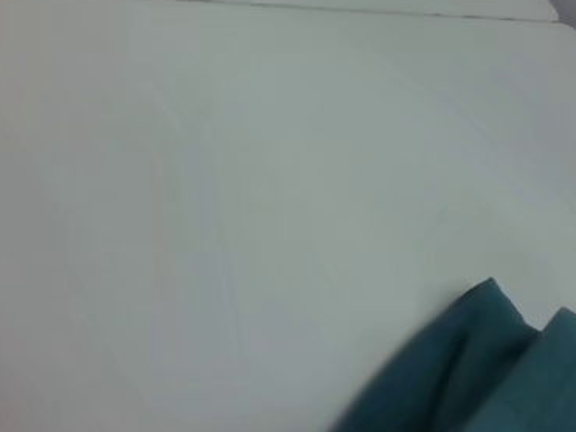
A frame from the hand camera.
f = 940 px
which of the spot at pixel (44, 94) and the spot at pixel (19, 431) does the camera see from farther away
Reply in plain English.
From the camera's viewpoint, the farther of the spot at pixel (44, 94) and the spot at pixel (19, 431) is the spot at pixel (44, 94).
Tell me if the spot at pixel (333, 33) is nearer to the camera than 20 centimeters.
no
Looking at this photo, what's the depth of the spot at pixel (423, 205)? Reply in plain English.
In this image, the depth of the spot at pixel (423, 205) is roughly 45.8 centimeters.
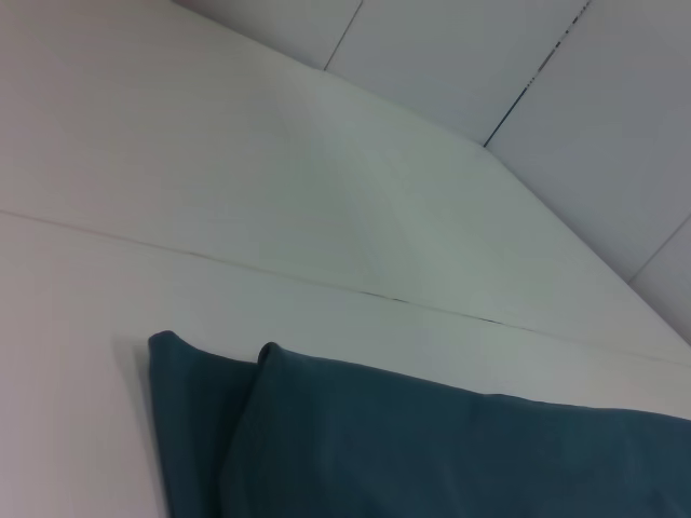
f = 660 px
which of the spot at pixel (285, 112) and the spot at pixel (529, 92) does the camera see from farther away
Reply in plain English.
From the camera's viewpoint, the farther of the spot at pixel (285, 112) and the spot at pixel (529, 92) is the spot at pixel (529, 92).
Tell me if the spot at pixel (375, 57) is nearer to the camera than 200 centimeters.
yes
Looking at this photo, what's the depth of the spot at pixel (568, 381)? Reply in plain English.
In this image, the depth of the spot at pixel (568, 381) is roughly 57.2 centimeters.
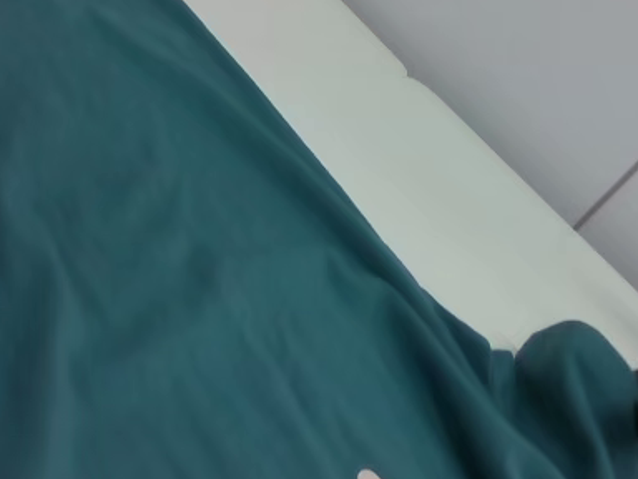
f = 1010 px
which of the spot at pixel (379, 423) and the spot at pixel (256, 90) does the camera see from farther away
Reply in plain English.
From the camera's viewpoint, the farther of the spot at pixel (379, 423) and the spot at pixel (256, 90) is the spot at pixel (256, 90).
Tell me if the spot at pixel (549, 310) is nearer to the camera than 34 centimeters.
no
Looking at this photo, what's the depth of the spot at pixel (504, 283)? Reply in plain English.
In this image, the depth of the spot at pixel (504, 283) is roughly 65.8 centimeters.
